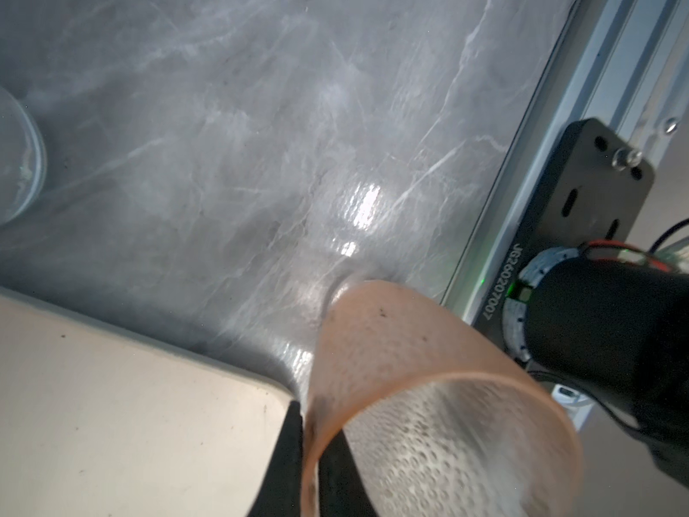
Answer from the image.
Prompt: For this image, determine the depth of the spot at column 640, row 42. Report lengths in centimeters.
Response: 19.0cm

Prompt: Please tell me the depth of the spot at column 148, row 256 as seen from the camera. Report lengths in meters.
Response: 0.118m

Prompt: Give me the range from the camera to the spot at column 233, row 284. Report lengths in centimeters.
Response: 13.3cm

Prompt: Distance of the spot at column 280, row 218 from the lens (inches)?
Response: 5.3in

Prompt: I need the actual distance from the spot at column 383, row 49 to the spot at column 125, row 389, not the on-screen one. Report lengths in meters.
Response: 0.189m

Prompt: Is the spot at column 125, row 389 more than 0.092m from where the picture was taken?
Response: yes

